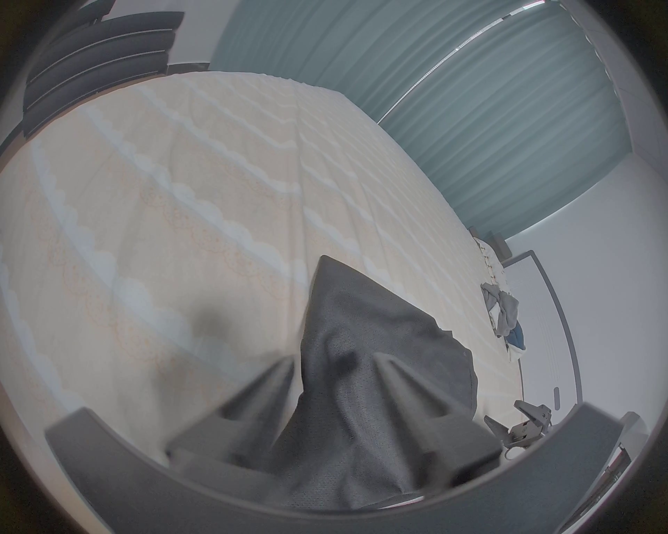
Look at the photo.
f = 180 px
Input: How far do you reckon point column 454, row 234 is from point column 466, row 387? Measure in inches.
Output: The distance is about 25.6 in.
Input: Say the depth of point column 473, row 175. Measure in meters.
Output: 1.139 m, roughly.
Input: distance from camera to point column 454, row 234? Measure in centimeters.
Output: Close to 66.4 cm.
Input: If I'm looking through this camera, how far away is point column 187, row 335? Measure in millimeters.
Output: I'd estimate 77 mm.
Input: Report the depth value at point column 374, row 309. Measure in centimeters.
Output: Roughly 14.3 cm.
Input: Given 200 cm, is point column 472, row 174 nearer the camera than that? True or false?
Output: true
